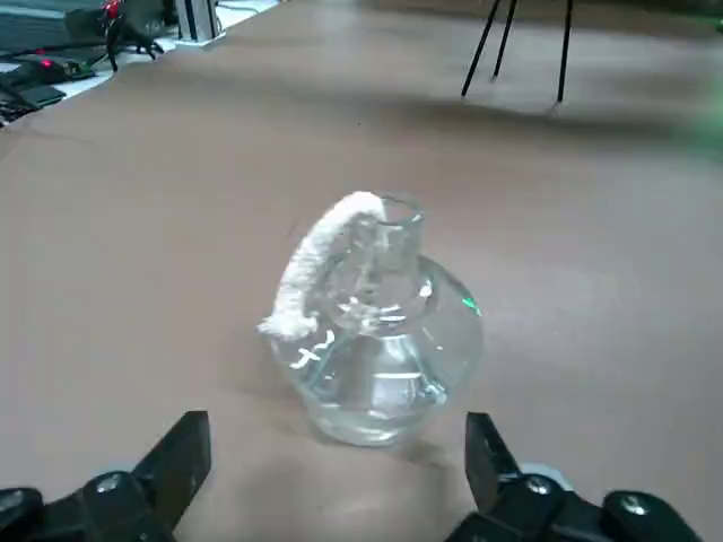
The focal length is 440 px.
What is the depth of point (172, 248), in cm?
26.3
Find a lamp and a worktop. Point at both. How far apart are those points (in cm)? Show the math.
Lamp: pixel (379, 363), depth ≈ 16.0 cm
Worktop: pixel (170, 225), depth ≈ 28.1 cm
Offset in the image plane ≈ 14.5 cm
Depth offset = 28.1 - 16.0 = 12.1 cm
Total distance = √(offset in the image plane² + depth offset²) = √(14.5² + 12.1²) = 18.9 cm
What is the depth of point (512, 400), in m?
0.19
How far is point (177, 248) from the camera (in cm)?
26.3
